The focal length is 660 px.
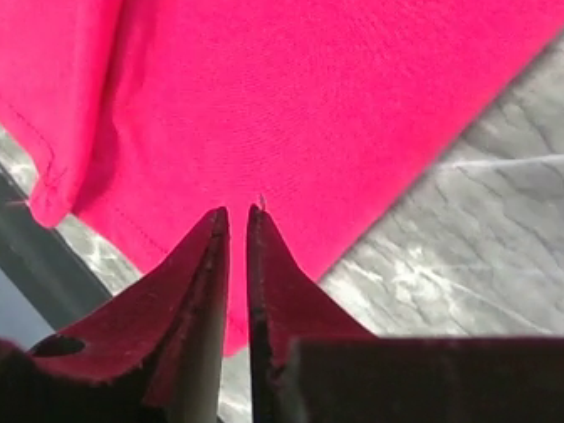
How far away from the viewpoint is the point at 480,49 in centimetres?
14.6

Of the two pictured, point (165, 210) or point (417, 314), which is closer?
point (417, 314)

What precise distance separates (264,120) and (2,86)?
6.02 inches

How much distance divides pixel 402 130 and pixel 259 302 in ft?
0.30

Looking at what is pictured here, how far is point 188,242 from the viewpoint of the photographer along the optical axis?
123 mm

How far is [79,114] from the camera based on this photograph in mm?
248

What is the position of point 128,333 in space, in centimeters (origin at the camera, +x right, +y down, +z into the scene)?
(-1.9, 1.5, 8.3)

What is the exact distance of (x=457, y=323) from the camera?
0.693 feet

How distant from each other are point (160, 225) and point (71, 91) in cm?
6.9

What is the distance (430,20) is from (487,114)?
0.03m

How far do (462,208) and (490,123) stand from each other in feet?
0.10

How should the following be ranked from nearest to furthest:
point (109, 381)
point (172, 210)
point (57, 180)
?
point (109, 381) < point (172, 210) < point (57, 180)

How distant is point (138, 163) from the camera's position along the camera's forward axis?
264mm

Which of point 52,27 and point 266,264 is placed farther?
point 52,27

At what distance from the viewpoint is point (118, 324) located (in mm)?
85

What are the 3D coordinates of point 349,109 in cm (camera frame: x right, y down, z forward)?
(1.9, -2.8, 18.1)

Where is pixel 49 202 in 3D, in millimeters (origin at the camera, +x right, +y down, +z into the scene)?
(-109, -4, 308)

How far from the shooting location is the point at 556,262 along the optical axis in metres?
0.17

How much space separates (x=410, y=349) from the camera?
0.04 meters

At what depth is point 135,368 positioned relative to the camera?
2.63 inches

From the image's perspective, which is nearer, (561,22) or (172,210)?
(561,22)

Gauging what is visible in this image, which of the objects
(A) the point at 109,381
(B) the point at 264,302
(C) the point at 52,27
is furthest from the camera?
(C) the point at 52,27

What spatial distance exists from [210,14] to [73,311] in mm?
284
